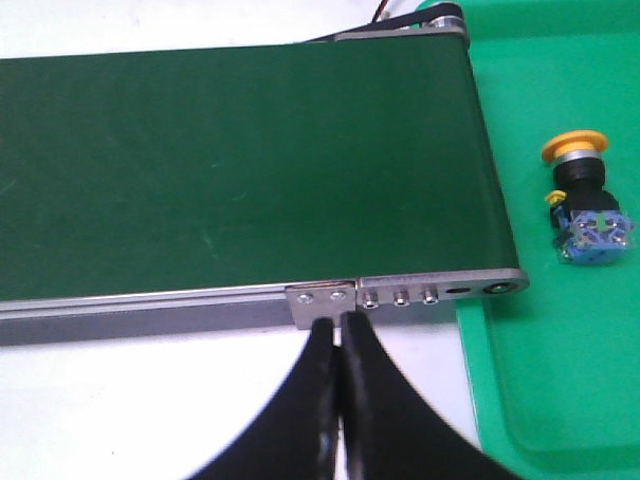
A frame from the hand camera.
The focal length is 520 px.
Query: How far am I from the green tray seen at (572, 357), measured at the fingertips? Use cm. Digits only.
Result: 22.0
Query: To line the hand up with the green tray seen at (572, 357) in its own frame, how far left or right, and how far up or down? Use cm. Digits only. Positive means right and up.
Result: (12.7, -10.5)
